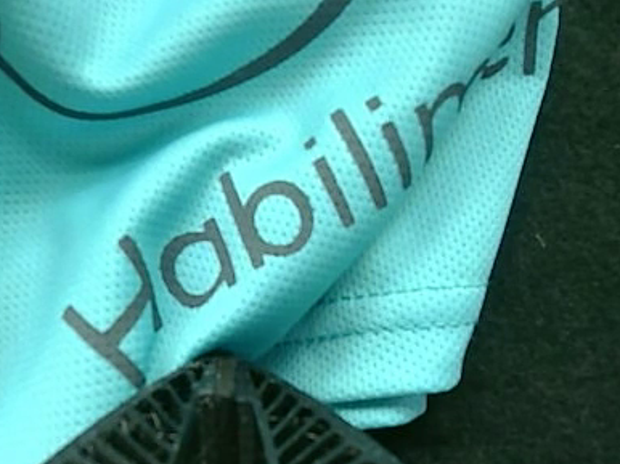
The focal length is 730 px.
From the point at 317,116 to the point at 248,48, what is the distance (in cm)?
1.7

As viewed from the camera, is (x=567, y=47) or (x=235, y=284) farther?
(x=567, y=47)

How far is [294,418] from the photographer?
0.361 feet

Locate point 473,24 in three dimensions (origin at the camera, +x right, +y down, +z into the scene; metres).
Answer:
(0.027, -0.035, 0.127)

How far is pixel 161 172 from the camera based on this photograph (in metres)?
0.12

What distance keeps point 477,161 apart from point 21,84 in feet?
0.26

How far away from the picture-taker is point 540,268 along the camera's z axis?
0.14m

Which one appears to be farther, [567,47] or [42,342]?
[567,47]

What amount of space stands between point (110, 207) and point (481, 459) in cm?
8.3

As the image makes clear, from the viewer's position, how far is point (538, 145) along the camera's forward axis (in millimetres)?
147

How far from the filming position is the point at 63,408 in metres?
0.12

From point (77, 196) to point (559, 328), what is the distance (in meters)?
0.09

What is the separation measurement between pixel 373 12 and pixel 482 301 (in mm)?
53

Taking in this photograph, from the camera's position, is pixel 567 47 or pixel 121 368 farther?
pixel 567 47

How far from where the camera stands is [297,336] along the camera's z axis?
0.13 m

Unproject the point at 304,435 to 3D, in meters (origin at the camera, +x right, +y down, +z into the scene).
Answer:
(-0.001, 0.030, 0.106)

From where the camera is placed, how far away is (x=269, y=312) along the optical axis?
12.2cm

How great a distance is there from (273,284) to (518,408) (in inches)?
2.15

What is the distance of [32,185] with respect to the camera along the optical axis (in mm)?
128

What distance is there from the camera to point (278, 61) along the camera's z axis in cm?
12.9

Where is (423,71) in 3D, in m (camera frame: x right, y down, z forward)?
(0.019, -0.027, 0.126)
